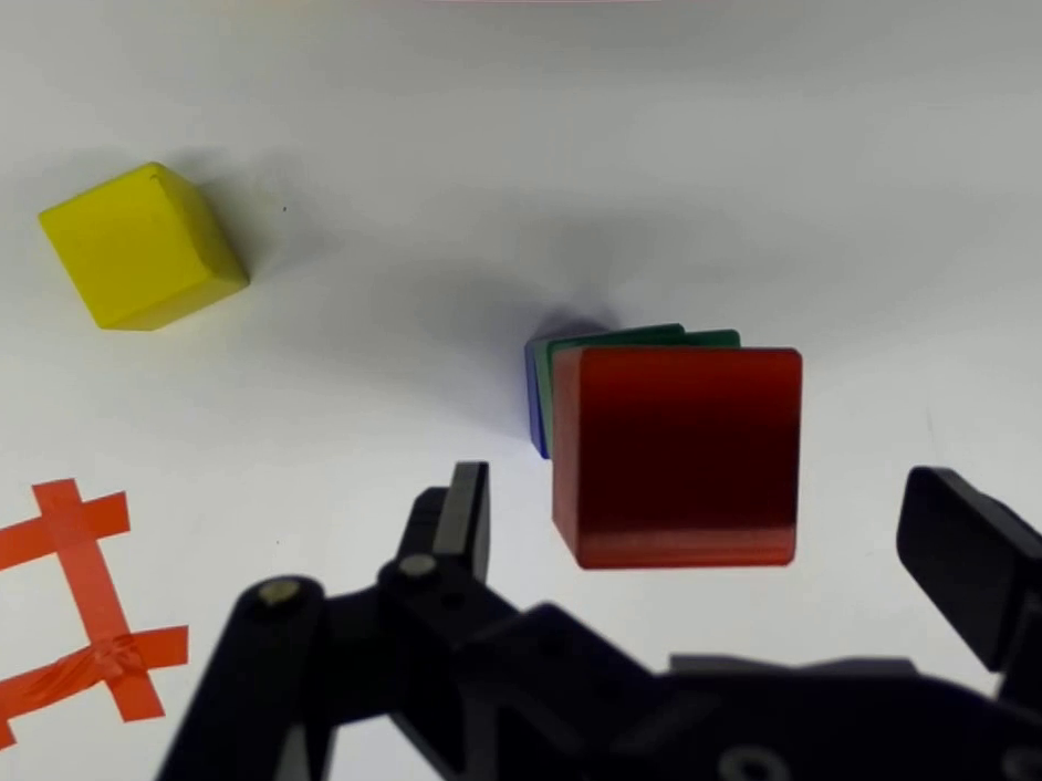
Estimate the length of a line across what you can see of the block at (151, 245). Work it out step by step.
Real size ≈ 5.9 cm
Endpoints: (74, 284), (212, 215)
Size in pixels = √((212 − 74)² + (284 − 215)²) = 154 px
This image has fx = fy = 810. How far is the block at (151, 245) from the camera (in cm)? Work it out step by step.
Distance = focal length × real size / size in pixels = 810 × 5.9 / 154 = 31.0 cm
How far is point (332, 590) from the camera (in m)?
0.372
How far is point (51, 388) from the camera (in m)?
0.351
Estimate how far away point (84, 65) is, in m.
0.344
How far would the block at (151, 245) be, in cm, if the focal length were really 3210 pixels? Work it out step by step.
Distance = focal length × real size / size in pixels = 3210 × 5.9 / 154 = 123.0 cm
